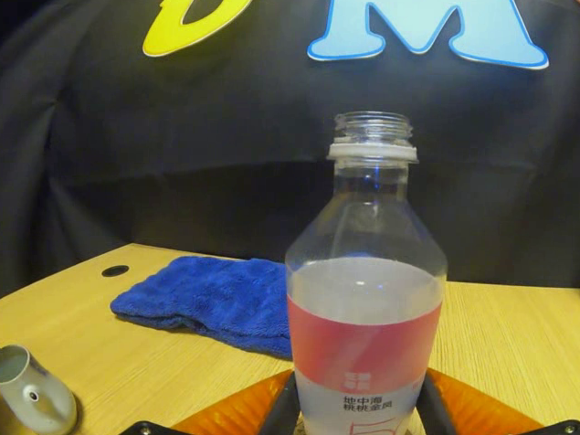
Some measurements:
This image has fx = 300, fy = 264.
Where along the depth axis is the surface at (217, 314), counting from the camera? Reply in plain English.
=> It's 0.276 metres away.
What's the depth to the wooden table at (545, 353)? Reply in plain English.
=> About 0.171 metres.
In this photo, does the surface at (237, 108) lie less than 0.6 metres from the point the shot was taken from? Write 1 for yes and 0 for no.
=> 1
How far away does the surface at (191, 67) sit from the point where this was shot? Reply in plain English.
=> 0.467 metres or so.
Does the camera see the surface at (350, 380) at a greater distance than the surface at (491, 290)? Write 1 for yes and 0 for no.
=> 0
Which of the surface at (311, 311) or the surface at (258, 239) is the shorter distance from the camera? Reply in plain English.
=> The surface at (311, 311) is closer to the camera.
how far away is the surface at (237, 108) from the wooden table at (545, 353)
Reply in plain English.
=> They're about 0.553 metres apart.
